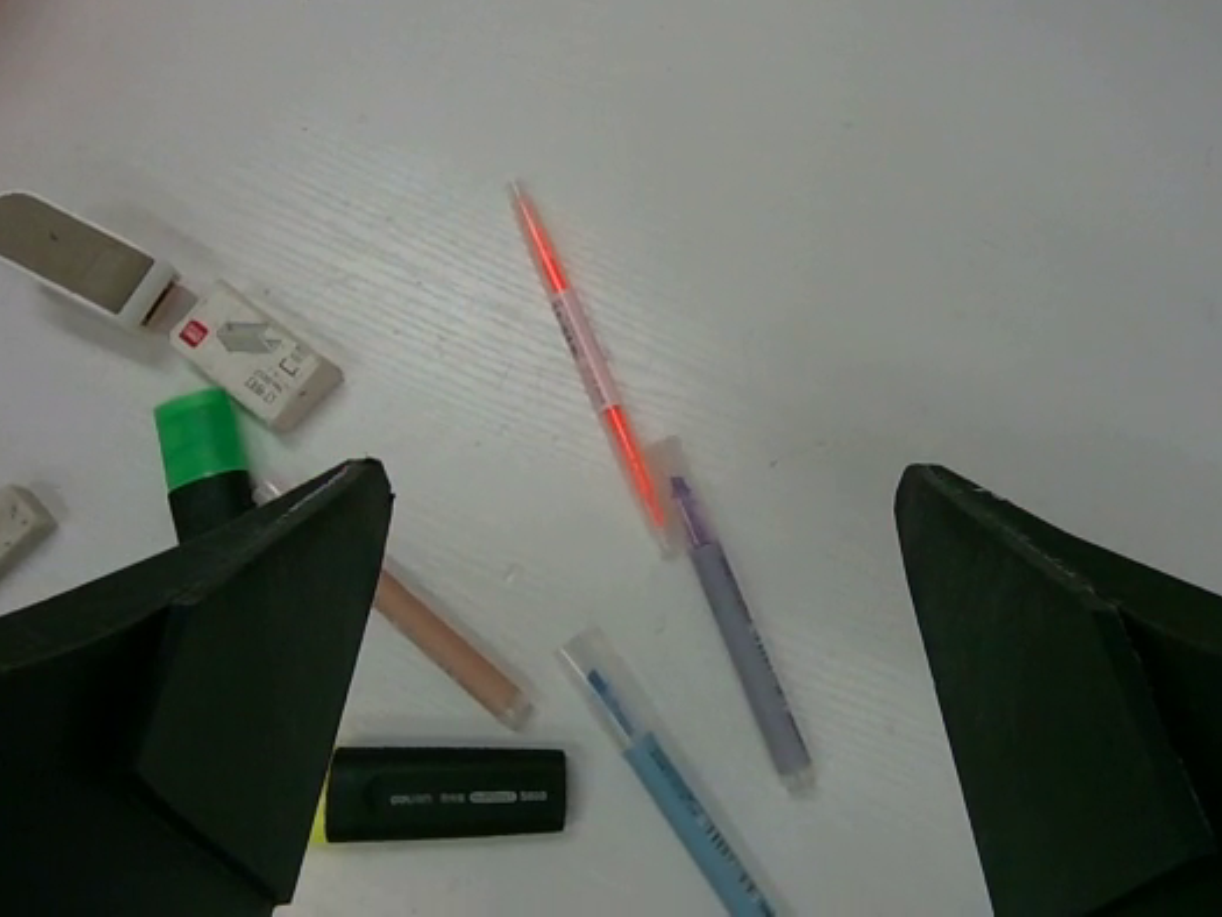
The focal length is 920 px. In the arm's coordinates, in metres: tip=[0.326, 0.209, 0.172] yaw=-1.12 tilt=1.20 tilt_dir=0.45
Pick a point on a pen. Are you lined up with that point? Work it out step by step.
Pen: at (569, 313)
Where the gripper would land if it went straight down: (648, 587)
Gap right in the image: about -0.029 m
Gap up in the image: about 0.097 m
Image right, in the arm's axes = (cos(yaw), sin(yaw)) = (cos(-1.12), sin(-1.12)) = (0.436, -0.900)
Image up, in the arm's axes = (-sin(yaw), cos(yaw)) = (0.900, 0.436)
Move = gap right * image right + gap up * image up = -0.029 * (0.436, -0.900) + 0.097 * (0.900, 0.436) = (0.075, 0.068) m
Goal = tip + move = (0.326, 0.209) + (0.075, 0.068) = (0.401, 0.277) m
Length of the move = sqrt(0.075^2 + 0.068^2) = 0.101 m
Lined up (within 0.02 m)? 0.101 >= 0.02, so no
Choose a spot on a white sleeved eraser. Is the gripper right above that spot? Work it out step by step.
White sleeved eraser: at (275, 375)
Where the gripper would land if it went straight down: (648, 587)
Gap right in the image: about -0.130 m
Gap up in the image: about 0.071 m
Image right, in the arm's axes = (cos(yaw), sin(yaw)) = (cos(-1.12), sin(-1.12)) = (0.436, -0.900)
Image up, in the arm's axes = (-sin(yaw), cos(yaw)) = (0.900, 0.436)
Move = gap right * image right + gap up * image up = -0.130 * (0.436, -0.900) + 0.071 * (0.900, 0.436) = (0.007, 0.148) m
Goal = tip + move = (0.326, 0.209) + (0.007, 0.148) = (0.333, 0.357) m
Length of the move = sqrt(0.007^2 + 0.148^2) = 0.148 m
Lined up (within 0.02 m)? 0.148 >= 0.02, so no
